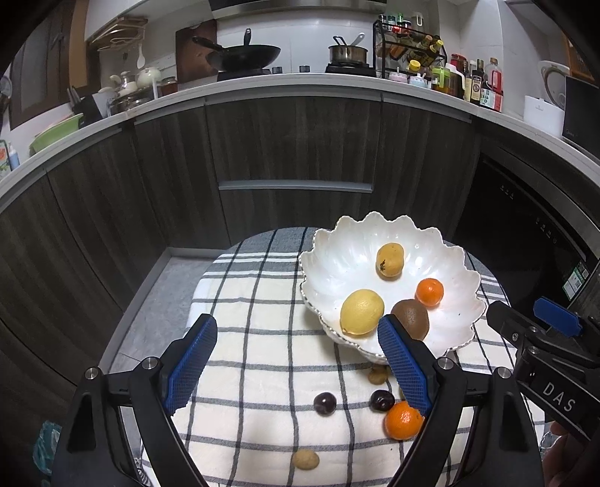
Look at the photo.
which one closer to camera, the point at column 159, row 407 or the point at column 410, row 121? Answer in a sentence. Of the point at column 159, row 407 and the point at column 410, row 121, nearest the camera position is the point at column 159, row 407.
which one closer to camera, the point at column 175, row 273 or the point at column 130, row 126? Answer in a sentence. Of the point at column 175, row 273 and the point at column 130, row 126, nearest the camera position is the point at column 130, row 126.
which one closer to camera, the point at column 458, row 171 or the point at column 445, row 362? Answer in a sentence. Of the point at column 458, row 171 and the point at column 445, row 362, nearest the camera position is the point at column 445, row 362.
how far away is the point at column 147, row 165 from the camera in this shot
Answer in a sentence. The distance between the camera and the point at column 147, row 165 comes out to 0.774 m.
